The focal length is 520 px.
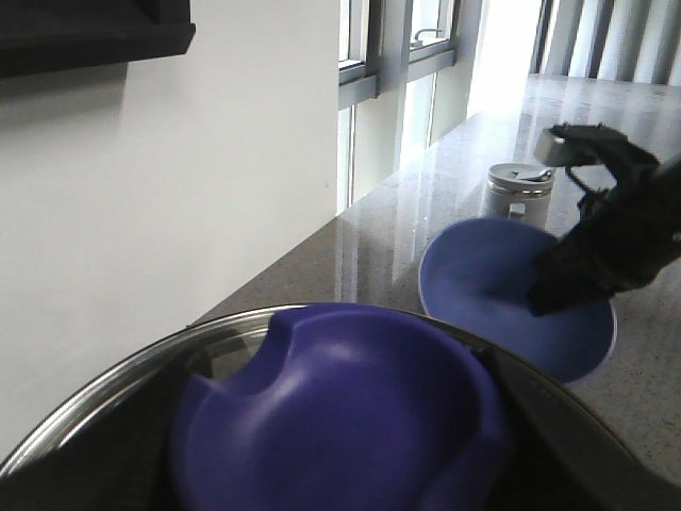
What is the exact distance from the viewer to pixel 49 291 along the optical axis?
16.40 inches

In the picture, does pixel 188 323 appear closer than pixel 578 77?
Yes

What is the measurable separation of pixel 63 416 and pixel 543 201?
63.6cm

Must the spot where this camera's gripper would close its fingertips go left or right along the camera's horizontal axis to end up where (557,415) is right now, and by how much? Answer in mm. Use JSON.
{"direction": "right", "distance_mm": 36}

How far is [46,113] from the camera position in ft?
1.247

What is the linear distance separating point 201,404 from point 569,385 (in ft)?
1.284

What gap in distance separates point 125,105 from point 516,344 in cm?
38.5

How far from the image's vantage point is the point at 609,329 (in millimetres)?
418

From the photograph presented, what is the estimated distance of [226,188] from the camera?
58.6 cm

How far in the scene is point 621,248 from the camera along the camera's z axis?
1.211 feet

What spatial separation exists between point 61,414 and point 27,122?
264 millimetres

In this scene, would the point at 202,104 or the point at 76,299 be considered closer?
the point at 76,299

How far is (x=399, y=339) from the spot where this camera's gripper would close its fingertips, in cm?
2.1

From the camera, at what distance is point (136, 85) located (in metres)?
0.444

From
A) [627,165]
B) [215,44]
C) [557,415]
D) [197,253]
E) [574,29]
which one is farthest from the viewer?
[574,29]

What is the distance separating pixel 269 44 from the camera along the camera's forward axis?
0.596 m

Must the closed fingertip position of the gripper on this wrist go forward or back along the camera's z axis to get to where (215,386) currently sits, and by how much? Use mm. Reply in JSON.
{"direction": "back", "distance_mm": 21}

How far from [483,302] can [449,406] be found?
39.4 centimetres

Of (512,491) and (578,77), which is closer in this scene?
(512,491)

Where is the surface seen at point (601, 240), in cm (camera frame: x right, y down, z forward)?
(18.7, 0.4, 37.8)

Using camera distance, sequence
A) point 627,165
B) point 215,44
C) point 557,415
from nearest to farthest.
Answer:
point 557,415
point 627,165
point 215,44

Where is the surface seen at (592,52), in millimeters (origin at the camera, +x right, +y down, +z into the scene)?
(976, -705, 2060)

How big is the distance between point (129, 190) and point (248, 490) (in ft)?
1.398

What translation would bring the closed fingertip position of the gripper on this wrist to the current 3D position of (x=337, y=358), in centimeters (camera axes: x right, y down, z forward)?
(0.0, -0.9, -1.3)

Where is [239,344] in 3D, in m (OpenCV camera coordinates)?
(-0.035, 0.038, 0.183)

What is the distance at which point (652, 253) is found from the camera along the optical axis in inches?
14.35

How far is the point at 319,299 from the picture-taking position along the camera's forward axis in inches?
25.24
